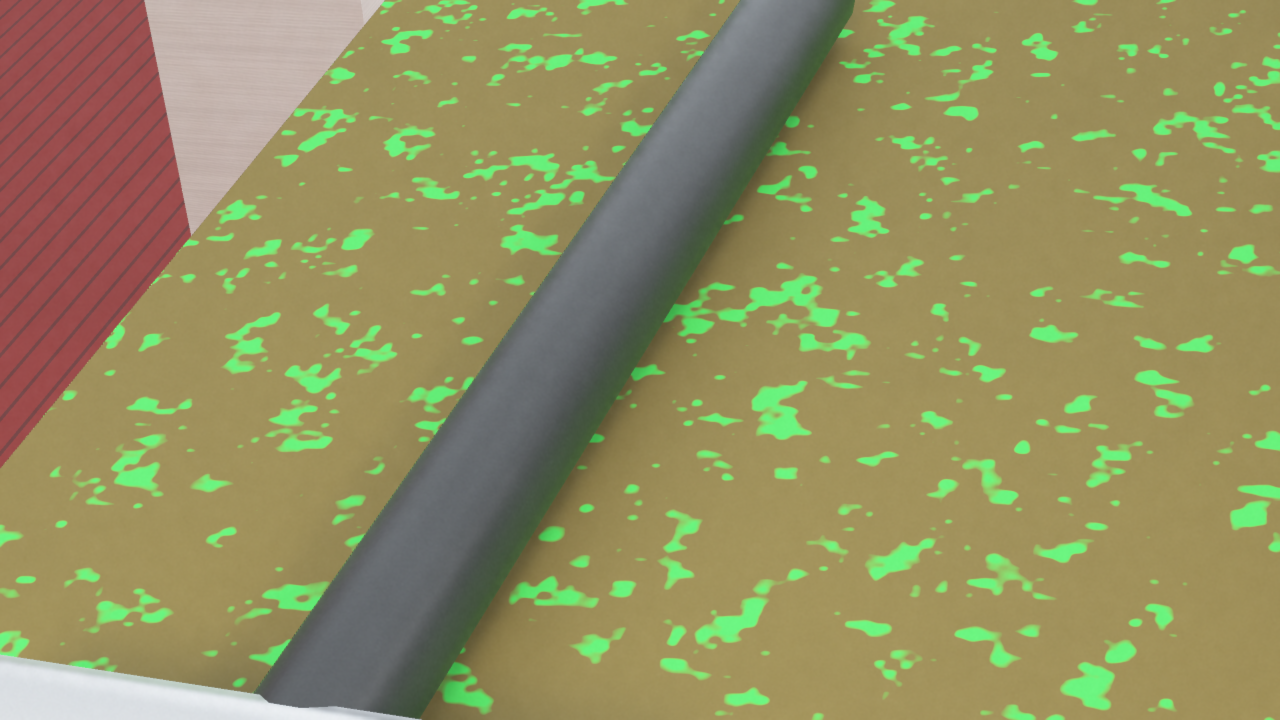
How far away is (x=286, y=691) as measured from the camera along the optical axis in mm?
409

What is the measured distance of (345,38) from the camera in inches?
80.97

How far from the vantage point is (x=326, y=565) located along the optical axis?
481 millimetres

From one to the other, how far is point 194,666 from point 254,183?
0.183 meters

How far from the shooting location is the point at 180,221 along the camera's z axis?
98.49 inches

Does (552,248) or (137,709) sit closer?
(137,709)

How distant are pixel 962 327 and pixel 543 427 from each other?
0.103 m

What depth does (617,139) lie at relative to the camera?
0.619m

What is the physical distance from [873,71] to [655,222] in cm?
12.5

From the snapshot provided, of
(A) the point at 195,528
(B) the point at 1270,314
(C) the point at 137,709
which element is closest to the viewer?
(C) the point at 137,709

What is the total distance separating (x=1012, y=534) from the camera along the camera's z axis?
472 mm

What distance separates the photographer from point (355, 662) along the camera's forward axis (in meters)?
0.416

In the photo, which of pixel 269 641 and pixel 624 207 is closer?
pixel 269 641

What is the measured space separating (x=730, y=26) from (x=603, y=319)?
5.08 inches

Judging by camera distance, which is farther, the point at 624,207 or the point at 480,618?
the point at 624,207

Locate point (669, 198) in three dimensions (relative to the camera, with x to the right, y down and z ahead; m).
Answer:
(0.006, -0.033, 0.541)

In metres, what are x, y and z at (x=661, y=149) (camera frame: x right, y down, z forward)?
(0.005, -0.045, 0.556)

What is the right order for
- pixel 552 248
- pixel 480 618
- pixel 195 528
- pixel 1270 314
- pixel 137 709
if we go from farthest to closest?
pixel 552 248
pixel 1270 314
pixel 195 528
pixel 480 618
pixel 137 709

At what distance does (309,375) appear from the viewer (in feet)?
1.769

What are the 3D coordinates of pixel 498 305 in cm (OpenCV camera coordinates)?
(-3.0, -1.2, 55.7)

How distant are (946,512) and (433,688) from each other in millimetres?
105

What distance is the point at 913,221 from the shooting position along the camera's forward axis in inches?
22.55
